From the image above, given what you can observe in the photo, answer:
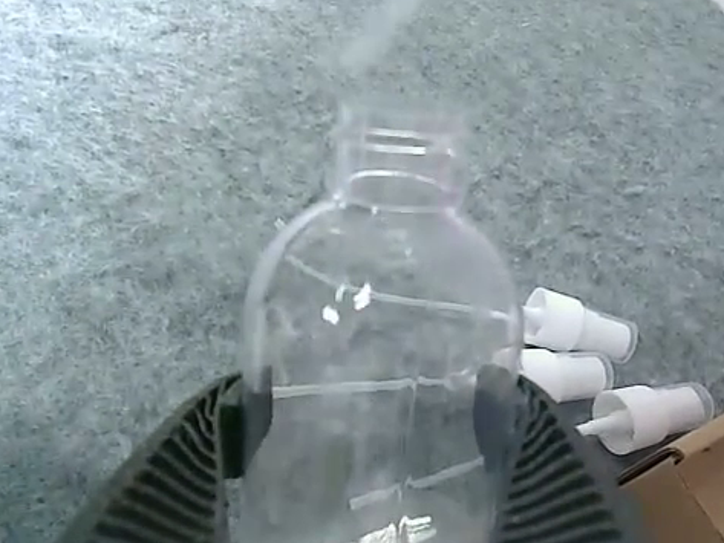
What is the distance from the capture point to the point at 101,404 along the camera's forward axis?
229 millimetres

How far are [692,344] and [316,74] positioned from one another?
207mm

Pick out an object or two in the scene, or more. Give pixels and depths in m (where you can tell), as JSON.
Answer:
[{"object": "loose tops", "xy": [571, 328], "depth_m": 0.263}, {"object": "clear open-necked bottle", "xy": [366, 351]}]

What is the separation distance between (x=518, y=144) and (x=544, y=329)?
0.107 metres

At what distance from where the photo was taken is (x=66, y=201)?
0.262 metres

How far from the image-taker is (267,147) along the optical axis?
0.296 metres

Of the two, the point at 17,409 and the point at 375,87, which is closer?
the point at 17,409

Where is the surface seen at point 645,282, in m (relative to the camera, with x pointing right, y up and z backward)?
(0.125, -0.005, -0.299)

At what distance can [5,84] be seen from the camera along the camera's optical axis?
284mm

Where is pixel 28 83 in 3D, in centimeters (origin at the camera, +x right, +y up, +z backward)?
(-13.4, 7.6, -28.7)

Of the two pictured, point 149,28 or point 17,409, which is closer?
point 17,409

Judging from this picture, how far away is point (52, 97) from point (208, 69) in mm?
65

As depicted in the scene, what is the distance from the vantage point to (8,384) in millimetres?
226

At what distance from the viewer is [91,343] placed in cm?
23.8

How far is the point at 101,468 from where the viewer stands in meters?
0.218

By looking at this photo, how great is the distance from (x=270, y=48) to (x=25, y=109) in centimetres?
10.9

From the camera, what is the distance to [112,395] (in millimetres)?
230
